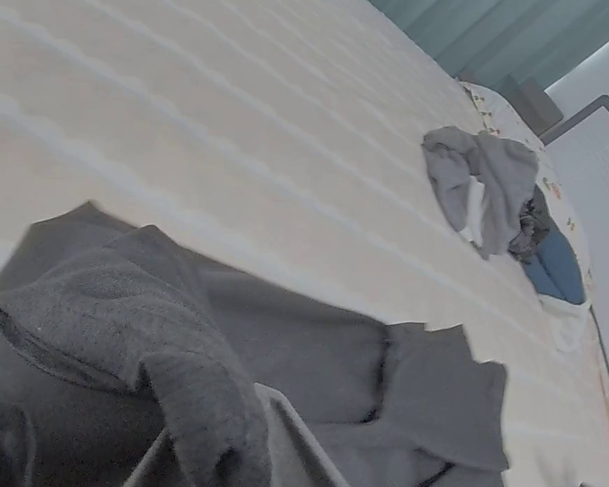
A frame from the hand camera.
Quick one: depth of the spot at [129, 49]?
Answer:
9.5 inches
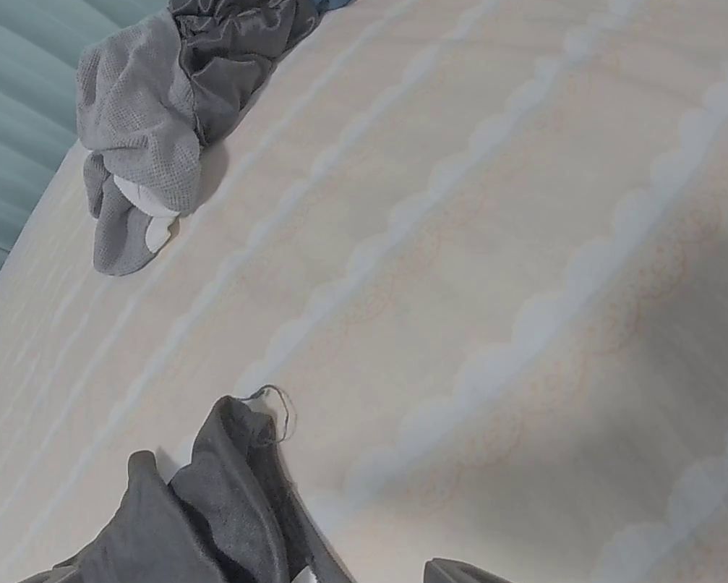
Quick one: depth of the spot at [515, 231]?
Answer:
6.2 inches
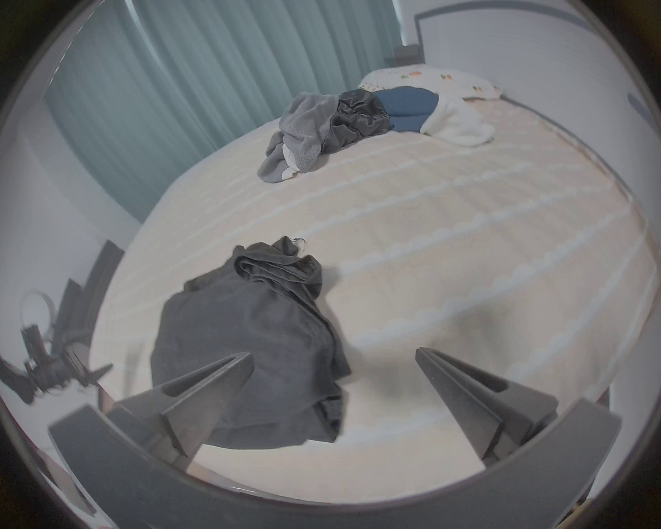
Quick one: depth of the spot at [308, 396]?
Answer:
4.9 inches
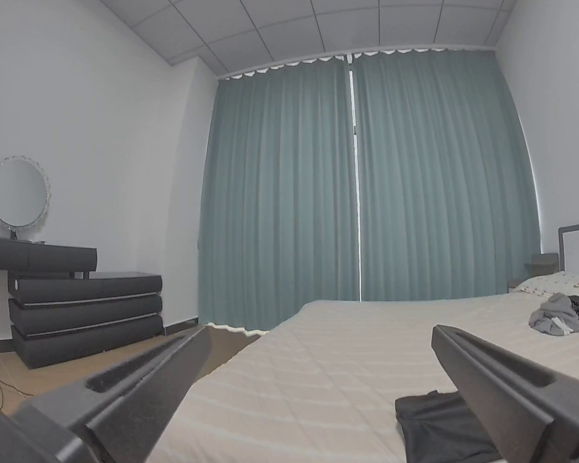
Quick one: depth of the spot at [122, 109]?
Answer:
76.5 inches
